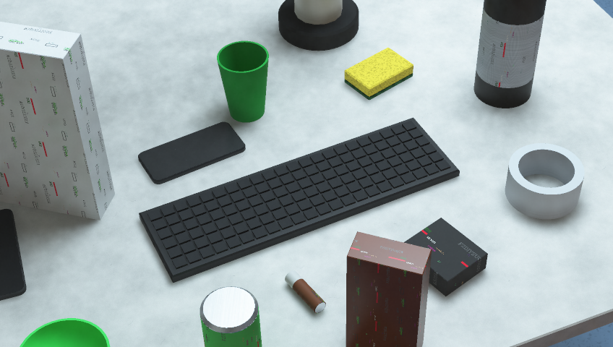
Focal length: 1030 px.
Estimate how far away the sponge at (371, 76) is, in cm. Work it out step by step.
Real size ~ 9.9 cm
Edge pixels: (352, 87), (405, 58)
Apparent size = sqrt((405 - 352)**2 + (87 - 58)**2) = 60 px
Depth = focal length * real size / apparent size = 1030 * 9.9 / 60 = 169.9 cm
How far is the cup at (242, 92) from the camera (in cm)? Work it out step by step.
Real size ~ 12.0 cm
Edge pixels: (242, 41), (242, 121)
Apparent size = 121 - 41 = 80 px
Depth = focal length * real size / apparent size = 1030 * 12.0 / 80 = 154.5 cm
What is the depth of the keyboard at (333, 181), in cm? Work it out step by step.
Real size ~ 43.0 cm
Edge pixels: (155, 248), (435, 143)
Apparent size = sqrt((435 - 155)**2 + (248 - 143)**2) = 299 px
Depth = focal length * real size / apparent size = 1030 * 43.0 / 299 = 148.1 cm
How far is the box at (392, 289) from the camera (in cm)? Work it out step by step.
Real size ~ 9.2 cm
Edge pixels: (346, 289), (427, 289)
Apparent size = 427 - 346 = 81 px
Depth = focal length * real size / apparent size = 1030 * 9.2 / 81 = 117.0 cm
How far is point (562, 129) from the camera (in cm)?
154.0
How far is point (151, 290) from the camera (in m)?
1.33
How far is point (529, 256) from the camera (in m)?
1.36
